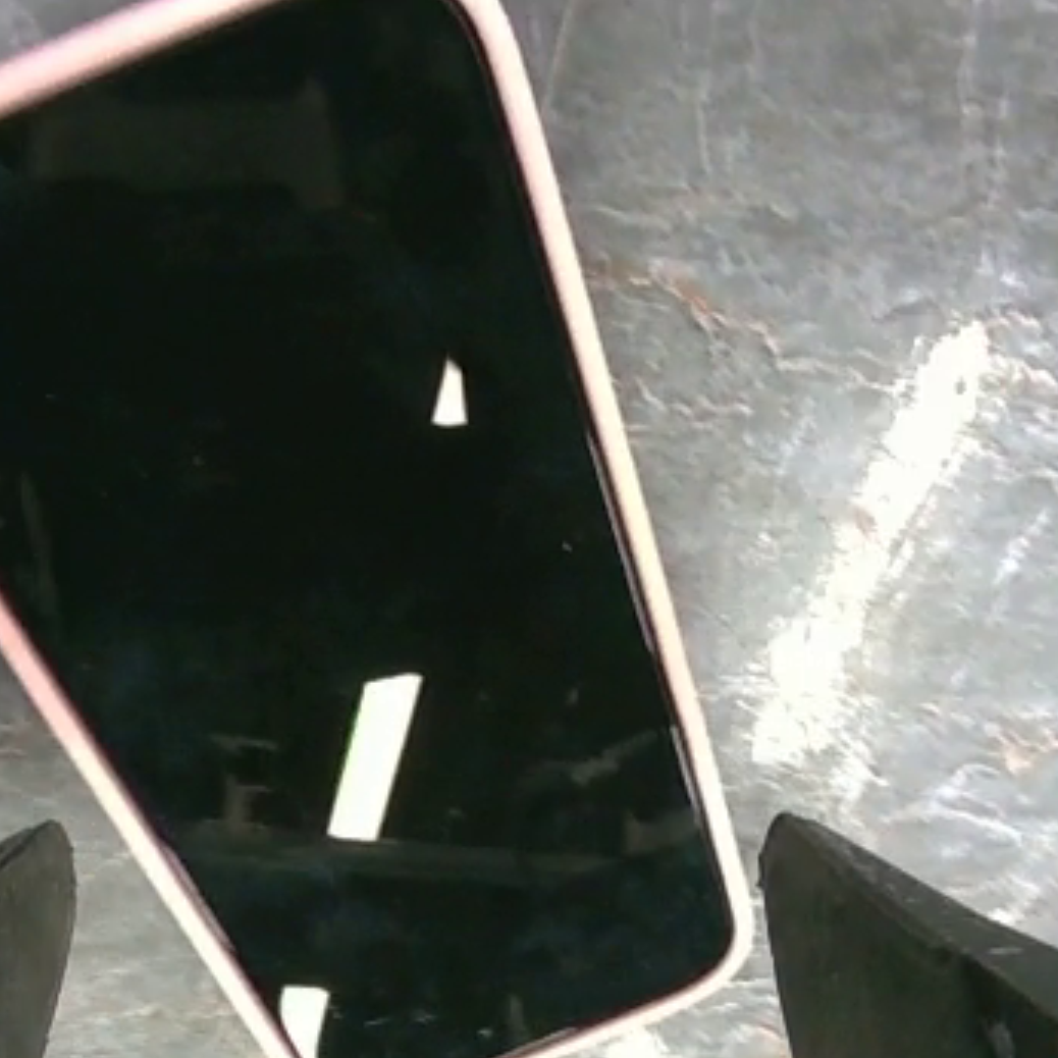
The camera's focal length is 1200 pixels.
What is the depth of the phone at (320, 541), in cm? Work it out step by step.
True size ≈ 7.9 cm
Endpoints: (10, 664), (621, 422)
Apparent size = sqrt((621 - 10)^2 + (664 - 422)^2) = 657 px
Distance from the camera = focal length * true size / apparent size = 1200 * 7.9 / 657 = 14.4 cm
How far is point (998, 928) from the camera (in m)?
0.109
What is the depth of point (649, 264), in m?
0.140
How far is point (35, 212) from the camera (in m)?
0.119
